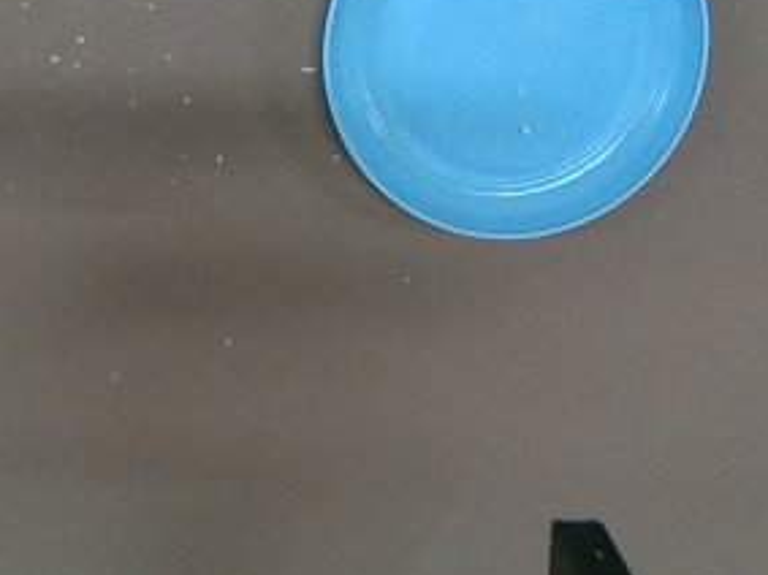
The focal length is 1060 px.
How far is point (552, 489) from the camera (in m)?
0.625
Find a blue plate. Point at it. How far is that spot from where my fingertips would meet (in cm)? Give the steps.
Where the fingertips would meet: at (244, 541), depth ≈ 16.4 cm
Blue plate: at (514, 25), depth ≈ 54.9 cm
Forward = object depth - fingertip depth = 54.9 - 16.4 = 38.5 cm
Right of the fingertips ≈ 11.7 cm
Down from the fingertips ≈ -12.4 cm
Straight-line distance = sqrt(forward^2 + right^2 + down^2) = sqrt(38.5^2 + 11.7^2 + (-12.4)^2) = 42.1 cm
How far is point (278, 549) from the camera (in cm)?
62.8
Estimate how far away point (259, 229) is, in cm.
57.9
